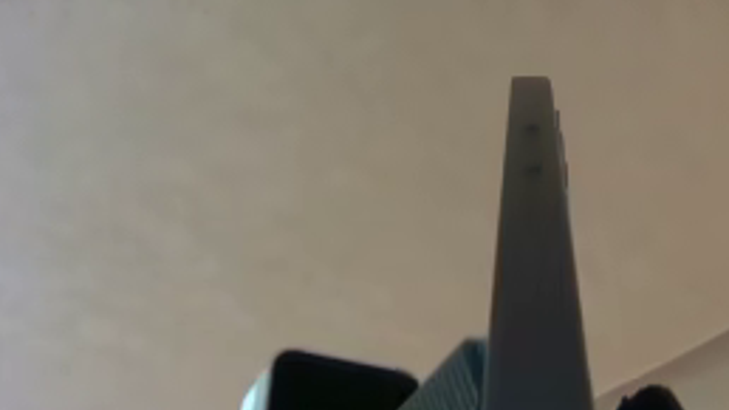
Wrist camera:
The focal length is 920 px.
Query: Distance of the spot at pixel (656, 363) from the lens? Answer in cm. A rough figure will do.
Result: 88 cm
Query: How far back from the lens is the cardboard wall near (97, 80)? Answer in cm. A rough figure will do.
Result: 46 cm
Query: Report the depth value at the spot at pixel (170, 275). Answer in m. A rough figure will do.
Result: 0.58 m
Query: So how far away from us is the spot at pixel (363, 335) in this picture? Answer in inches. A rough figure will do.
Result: 27 in
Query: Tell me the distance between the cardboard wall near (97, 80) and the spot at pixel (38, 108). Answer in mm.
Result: 30 mm
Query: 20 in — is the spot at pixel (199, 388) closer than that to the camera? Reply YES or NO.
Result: NO
